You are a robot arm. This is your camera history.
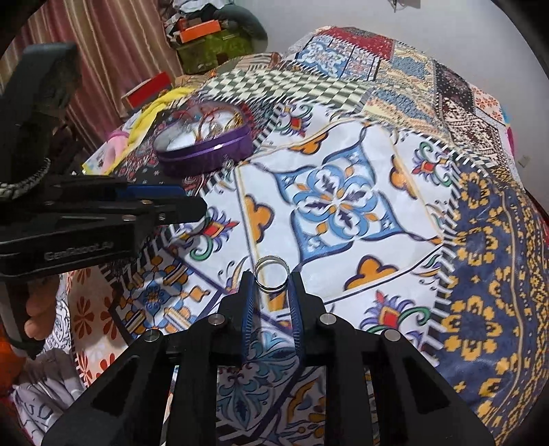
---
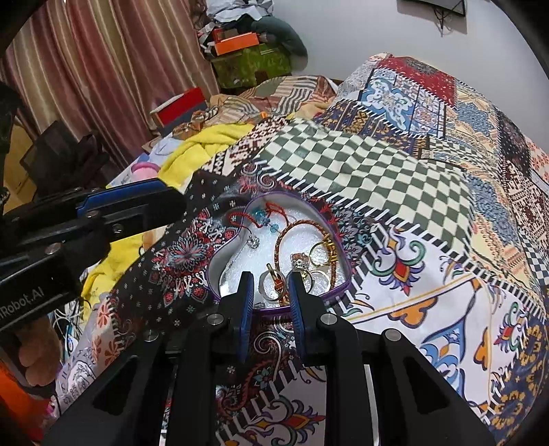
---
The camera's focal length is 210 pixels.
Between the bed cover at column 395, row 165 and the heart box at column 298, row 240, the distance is 13.9cm.
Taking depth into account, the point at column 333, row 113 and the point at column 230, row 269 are 36.1cm apart.
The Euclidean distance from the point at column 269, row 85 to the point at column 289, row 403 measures 111.8cm.
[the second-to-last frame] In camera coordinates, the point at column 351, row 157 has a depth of 16.7cm.
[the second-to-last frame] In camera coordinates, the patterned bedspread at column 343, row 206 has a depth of 15.7cm.
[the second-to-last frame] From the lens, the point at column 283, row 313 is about 11.8cm away.
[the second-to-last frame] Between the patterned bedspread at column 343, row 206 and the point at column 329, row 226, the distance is 2.3cm.
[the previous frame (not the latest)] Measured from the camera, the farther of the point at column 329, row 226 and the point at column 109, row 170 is the point at column 109, row 170.
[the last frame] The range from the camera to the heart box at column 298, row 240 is 15.8cm.
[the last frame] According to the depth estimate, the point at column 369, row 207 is 16.8cm from the camera.
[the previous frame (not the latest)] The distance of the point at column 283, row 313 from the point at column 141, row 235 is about 9.0cm.
